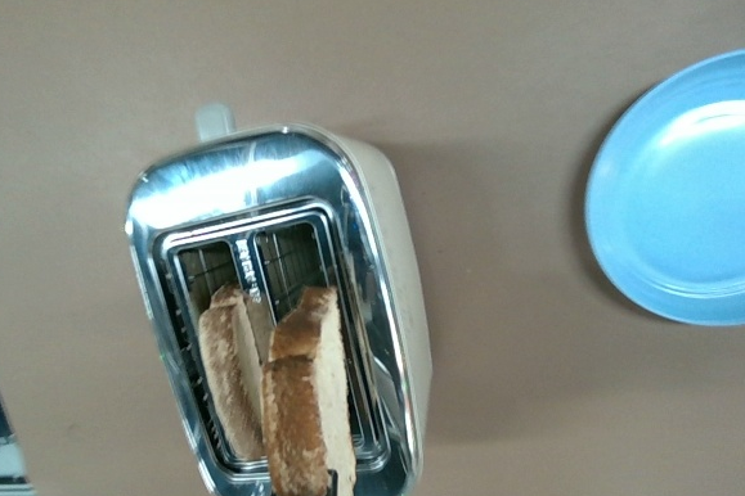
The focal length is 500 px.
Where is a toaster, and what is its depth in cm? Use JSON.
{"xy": [279, 208], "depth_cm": 27.6}
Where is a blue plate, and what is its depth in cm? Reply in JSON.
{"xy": [665, 185], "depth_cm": 38.4}
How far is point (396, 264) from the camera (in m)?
0.321
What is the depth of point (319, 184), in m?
0.269
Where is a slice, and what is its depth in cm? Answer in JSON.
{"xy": [309, 442], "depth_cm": 14.9}
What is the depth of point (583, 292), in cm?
42.7
